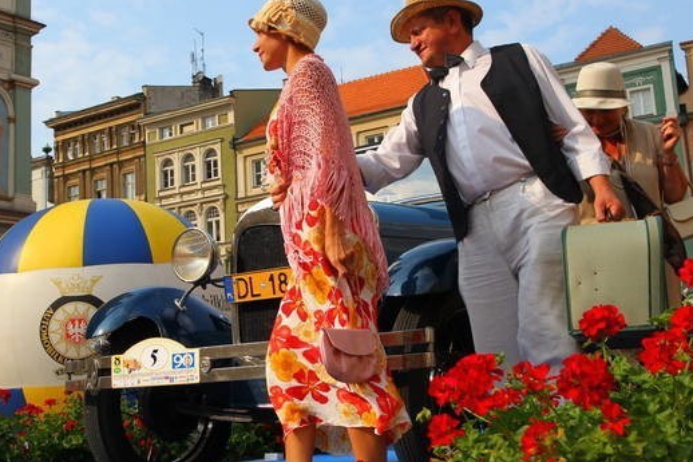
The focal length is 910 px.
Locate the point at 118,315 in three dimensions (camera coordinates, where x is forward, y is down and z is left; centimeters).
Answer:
(486, 45, 123)

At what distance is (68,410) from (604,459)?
583cm

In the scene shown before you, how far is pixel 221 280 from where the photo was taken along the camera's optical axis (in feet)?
16.9

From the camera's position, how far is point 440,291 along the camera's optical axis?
13.2 feet

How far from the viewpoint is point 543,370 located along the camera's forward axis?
7.36 ft

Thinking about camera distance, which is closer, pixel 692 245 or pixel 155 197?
pixel 692 245

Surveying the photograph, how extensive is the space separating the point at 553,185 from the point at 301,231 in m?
0.91

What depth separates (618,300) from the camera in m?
3.17

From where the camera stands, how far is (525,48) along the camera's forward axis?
11.5 ft

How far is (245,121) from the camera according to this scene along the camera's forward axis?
4723 cm

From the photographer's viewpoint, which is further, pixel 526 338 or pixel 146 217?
pixel 146 217

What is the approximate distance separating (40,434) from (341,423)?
399 centimetres

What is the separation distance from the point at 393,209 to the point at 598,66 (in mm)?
1605

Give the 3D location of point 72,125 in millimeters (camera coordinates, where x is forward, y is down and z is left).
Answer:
(53969, -6303, 16309)

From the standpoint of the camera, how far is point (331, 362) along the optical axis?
292cm

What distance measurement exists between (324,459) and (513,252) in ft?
13.5

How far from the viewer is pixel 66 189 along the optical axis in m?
54.6

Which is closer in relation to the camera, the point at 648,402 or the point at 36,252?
the point at 648,402

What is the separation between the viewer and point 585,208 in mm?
4016

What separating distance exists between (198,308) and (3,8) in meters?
26.2

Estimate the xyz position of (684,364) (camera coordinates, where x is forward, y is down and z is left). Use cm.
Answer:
(253, 37, -92)

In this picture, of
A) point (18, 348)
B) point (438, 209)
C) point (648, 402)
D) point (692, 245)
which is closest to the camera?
point (648, 402)

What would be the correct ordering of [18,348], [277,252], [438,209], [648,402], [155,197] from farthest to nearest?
[155,197] > [18,348] > [438,209] > [277,252] > [648,402]
